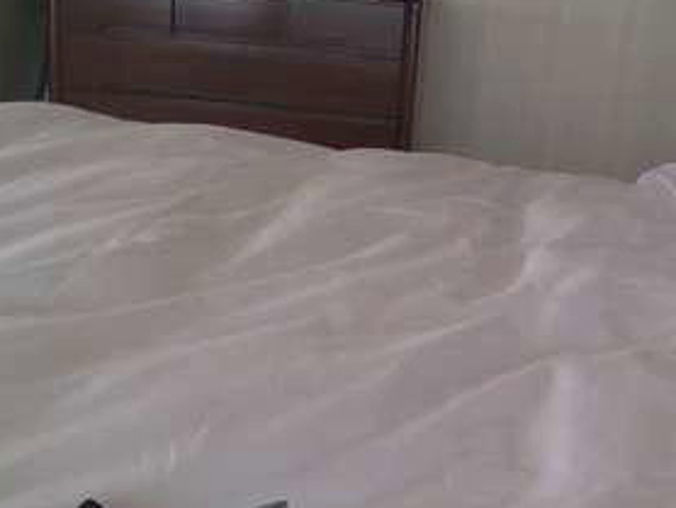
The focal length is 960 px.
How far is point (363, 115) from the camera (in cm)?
297.7
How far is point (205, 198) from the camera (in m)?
1.053
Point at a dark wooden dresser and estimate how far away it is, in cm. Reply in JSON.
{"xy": [159, 40], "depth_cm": 291.6}
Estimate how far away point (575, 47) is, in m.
3.385
